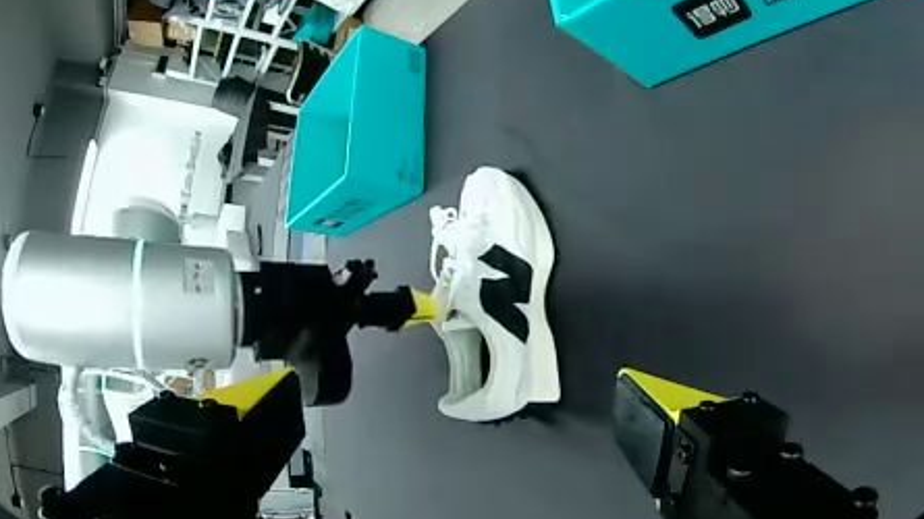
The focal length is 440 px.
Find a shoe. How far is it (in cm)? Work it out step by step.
Pixel: (495, 256)
Endpoints: (436, 297), (544, 292)
Span in pixels = sqrt((544 - 436)^2 + (297 - 292)^2) = 108 px
Physical span: about 11.4 cm
Distance from the camera = focal length * physical span / span in pixels = 440 * 11.4 / 108 = 46.4 cm
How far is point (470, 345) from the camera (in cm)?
45.1
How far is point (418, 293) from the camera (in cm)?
41.0
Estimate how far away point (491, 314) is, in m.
0.417
